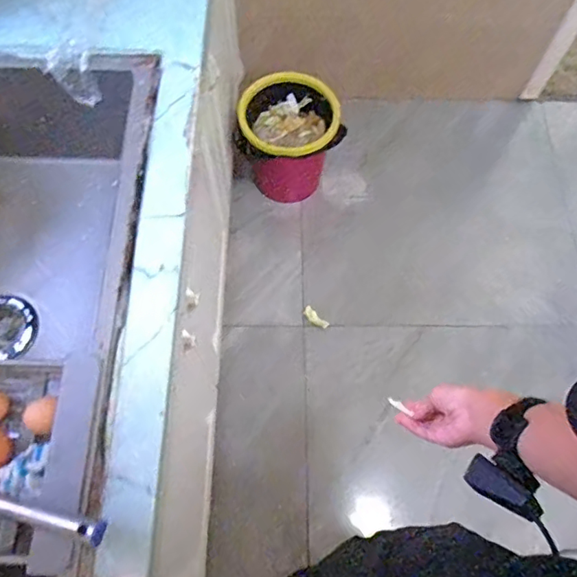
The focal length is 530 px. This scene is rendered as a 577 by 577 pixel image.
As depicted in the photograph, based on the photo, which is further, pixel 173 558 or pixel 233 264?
pixel 233 264

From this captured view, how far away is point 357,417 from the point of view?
1.351 meters

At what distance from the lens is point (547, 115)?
1649mm

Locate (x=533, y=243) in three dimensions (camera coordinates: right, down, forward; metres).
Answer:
(0.718, -0.132, 1.547)

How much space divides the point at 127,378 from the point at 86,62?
44.6 centimetres

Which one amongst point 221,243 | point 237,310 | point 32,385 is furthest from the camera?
point 237,310

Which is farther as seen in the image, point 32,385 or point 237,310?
point 237,310

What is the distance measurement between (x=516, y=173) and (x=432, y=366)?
676 millimetres

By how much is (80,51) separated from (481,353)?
119.0cm

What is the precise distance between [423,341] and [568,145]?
0.806 meters

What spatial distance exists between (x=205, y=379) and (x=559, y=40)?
1.348 m

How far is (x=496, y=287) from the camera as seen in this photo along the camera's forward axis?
4.994ft

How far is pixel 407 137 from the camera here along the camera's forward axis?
5.181ft

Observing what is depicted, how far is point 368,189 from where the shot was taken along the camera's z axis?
1.612 meters

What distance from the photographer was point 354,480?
4.274ft

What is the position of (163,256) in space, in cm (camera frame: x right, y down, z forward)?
(-14.8, -3.8, 62.5)

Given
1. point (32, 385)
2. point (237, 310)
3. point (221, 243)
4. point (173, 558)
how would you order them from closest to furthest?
point (32, 385) < point (173, 558) < point (221, 243) < point (237, 310)

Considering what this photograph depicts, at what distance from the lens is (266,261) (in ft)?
4.877

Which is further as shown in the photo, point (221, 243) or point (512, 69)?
point (512, 69)

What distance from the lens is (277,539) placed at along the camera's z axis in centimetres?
121.8

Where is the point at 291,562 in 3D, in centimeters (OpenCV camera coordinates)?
(0.7, 62.1, 119.7)

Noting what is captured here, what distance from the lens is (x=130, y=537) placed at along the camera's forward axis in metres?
0.511

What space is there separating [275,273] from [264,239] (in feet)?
0.330
